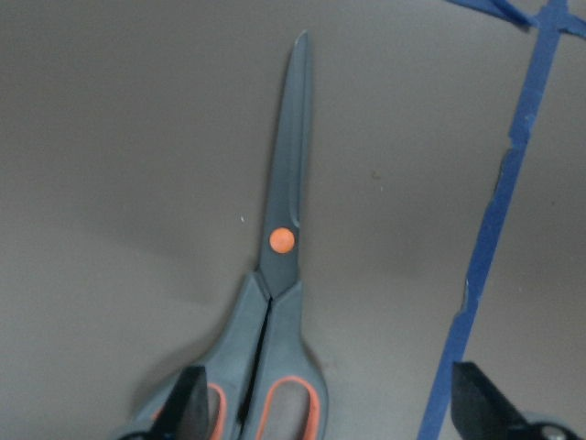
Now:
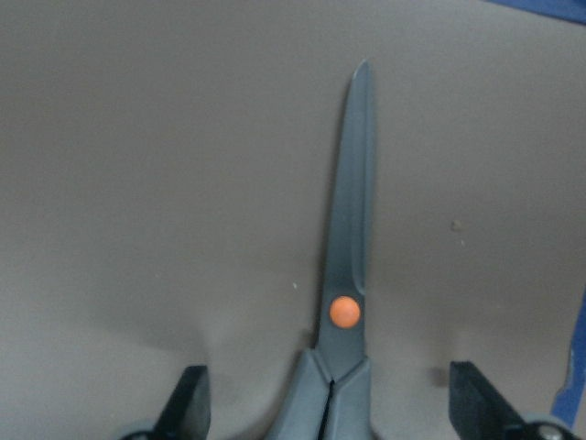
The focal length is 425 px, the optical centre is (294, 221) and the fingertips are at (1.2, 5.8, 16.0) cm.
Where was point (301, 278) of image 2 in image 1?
[248, 212]
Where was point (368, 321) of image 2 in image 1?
[301, 248]
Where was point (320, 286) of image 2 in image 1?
[262, 219]
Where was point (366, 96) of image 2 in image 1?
[305, 61]
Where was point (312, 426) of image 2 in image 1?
[253, 334]
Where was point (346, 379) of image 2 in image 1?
[282, 296]
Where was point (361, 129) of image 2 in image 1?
[300, 89]
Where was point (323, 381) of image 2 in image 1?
[263, 297]
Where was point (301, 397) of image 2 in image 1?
[245, 309]
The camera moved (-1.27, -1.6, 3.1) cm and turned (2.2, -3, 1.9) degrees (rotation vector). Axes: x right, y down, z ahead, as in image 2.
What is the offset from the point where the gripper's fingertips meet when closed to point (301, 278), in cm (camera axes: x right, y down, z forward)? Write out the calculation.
Match in image 1: (248, 212)
Lens distortion: small
Without the rotation = (248, 212) rotated by (-2.2, 3, -1.9) degrees = (270, 229)
Parallax in y = 229 - 278 = -49 px
Pixels from centre = 229 - 221 = 8 px
Depth = (focal length · move down - pixels from centre · move ahead) / parallax = (425 · (-1.6) - 8 · 3.1) / (-49) = (-680 - 24.8) / (-49) = -704.8 / (-49) = 14.4 cm
Right of the camera = (x - centre x) · depth / focal length = (301 - 294) · 14.4 / 425 = 0.2 cm
Down from the camera = (y - centre y) · depth / focal length = (278 - 221) · 14.4 / 425 = 1.9 cm
From the fingertips = (right, down, depth) - fingertips = (0.2, 1.9, 14.4) - (1.2, 5.8, 16.0) = (-1.0, -3.9, -1.6) cm
Would closing now pinch that exact spot? no
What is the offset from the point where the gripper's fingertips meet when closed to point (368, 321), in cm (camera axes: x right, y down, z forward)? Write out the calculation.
Match in image 1: (301, 248)
Lens distortion: small
Without the rotation = (301, 248) rotated by (-2.2, 3, -1.9) degrees = (325, 264)
Parallax in y = 264 - 321 = -57 px
Pixels from centre = 264 - 221 = 43 px
Depth = (focal length · move down - pixels from centre · move ahead) / parallax = (425 · (-1.6) - 43 · 3.1) / (-57) = (-680 - 133.3) / (-57) = -813.3 / (-57) = 14.3 cm
Right of the camera = (x - centre x) · depth / focal length = (368 - 294) · 14.3 / 425 = 2.5 cm
Down from the camera = (y - centre y) · depth / focal length = (321 - 221) · 14.3 / 425 = 3.4 cm
From the fingertips = (right, down, depth) - fingertips = (2.5, 3.4, 14.3) - (1.2, 5.8, 16.0) = (1.3, -2.4, -1.7) cm
Would closing now pinch that exact spot? no
